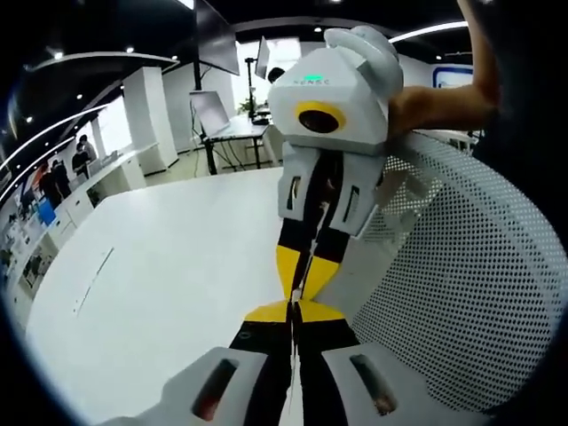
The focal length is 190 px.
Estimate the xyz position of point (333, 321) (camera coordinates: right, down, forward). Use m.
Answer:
(0.021, 0.052, 0.078)

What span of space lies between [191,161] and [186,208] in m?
3.951

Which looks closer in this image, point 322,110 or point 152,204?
point 322,110

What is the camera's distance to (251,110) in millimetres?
1550

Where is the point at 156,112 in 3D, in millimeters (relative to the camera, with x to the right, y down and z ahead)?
(-3006, -2294, 2987)

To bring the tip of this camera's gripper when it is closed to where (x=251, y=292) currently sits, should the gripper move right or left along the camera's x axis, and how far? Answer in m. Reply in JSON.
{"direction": "left", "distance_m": 0.063}

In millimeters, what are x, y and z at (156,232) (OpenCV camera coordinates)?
(-395, 57, 455)

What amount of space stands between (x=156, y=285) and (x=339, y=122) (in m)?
0.430

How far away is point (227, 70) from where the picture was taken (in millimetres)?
706

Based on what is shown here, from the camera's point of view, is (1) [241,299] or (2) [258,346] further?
(1) [241,299]

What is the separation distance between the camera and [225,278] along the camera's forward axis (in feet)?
1.079

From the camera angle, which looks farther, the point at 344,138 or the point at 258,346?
the point at 344,138

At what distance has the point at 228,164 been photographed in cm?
296.4

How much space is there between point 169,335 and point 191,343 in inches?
1.89

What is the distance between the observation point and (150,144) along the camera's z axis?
3166 millimetres

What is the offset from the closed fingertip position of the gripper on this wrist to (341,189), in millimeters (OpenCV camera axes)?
(39, -68, 5)

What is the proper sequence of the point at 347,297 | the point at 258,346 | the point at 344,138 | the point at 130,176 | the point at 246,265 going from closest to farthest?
the point at 258,346, the point at 344,138, the point at 347,297, the point at 246,265, the point at 130,176

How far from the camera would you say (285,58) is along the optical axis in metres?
2.973

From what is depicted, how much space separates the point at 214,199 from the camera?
0.585m

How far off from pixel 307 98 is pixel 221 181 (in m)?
0.686

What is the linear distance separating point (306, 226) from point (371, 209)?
0.050m

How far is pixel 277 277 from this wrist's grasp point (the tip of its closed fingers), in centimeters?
21.3

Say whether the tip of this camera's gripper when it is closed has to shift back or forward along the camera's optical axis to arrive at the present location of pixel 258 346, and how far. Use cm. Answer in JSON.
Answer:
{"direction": "back", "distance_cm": 6.4}

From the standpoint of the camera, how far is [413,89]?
0.119m

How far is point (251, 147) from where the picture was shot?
9.367 ft

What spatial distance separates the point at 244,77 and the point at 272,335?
4.385 meters

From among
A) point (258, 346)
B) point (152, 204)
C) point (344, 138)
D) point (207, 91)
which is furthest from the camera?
point (207, 91)
